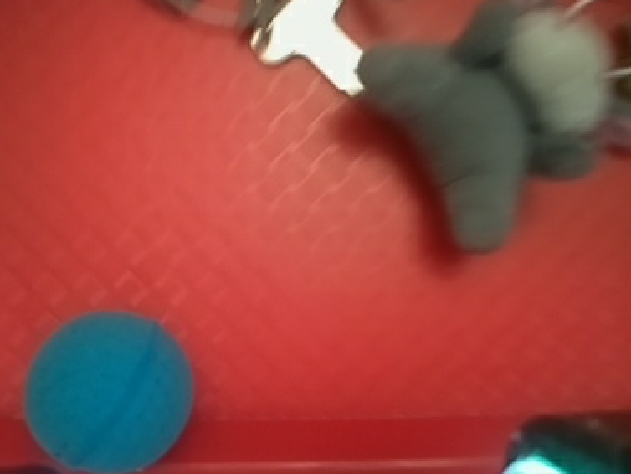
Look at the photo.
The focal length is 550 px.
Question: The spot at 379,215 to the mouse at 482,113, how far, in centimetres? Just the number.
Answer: 4.4

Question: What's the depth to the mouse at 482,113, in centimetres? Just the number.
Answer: 16.2

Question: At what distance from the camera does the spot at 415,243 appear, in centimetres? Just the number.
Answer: 18.2

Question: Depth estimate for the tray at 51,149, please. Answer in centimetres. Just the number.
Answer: 17.7

